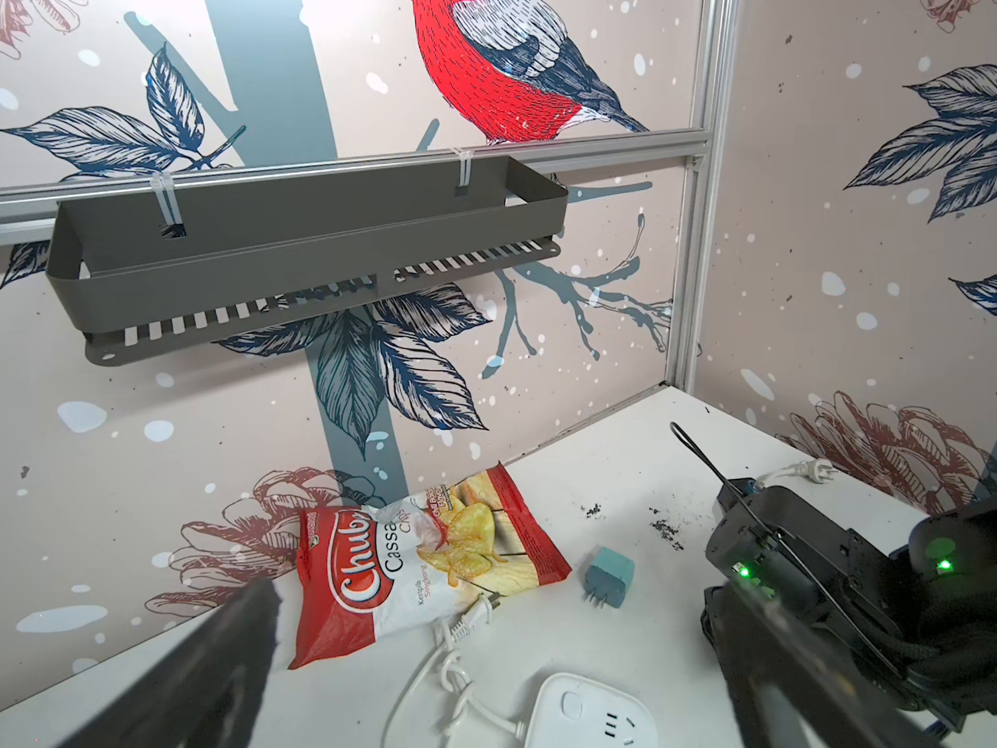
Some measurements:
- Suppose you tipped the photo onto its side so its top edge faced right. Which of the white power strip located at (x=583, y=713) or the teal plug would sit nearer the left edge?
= the white power strip
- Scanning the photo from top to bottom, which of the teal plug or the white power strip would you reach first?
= the teal plug
